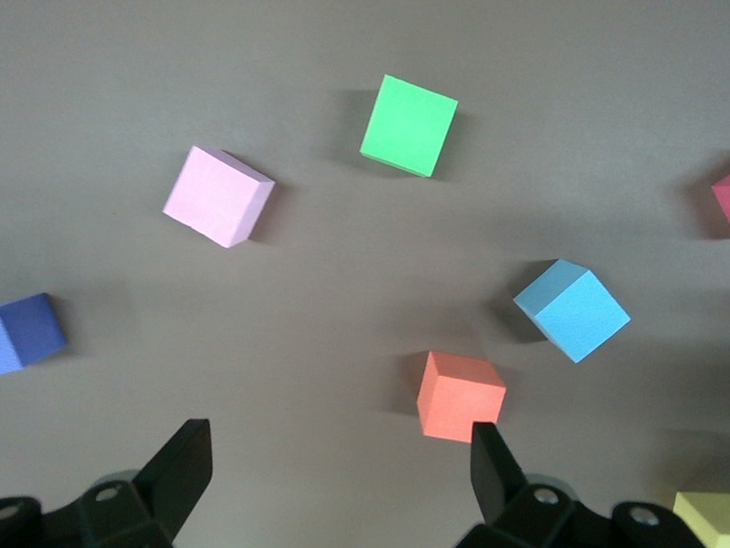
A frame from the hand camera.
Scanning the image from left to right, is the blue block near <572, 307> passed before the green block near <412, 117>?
No.
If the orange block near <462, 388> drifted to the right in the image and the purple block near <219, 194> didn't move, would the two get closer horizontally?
No.
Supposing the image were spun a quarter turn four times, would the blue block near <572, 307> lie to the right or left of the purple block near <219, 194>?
Right.
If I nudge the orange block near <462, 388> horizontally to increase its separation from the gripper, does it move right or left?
Right.
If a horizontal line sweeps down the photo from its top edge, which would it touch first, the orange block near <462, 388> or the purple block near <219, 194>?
The purple block.
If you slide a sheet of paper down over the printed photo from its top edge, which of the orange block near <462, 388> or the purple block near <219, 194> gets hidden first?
The purple block.
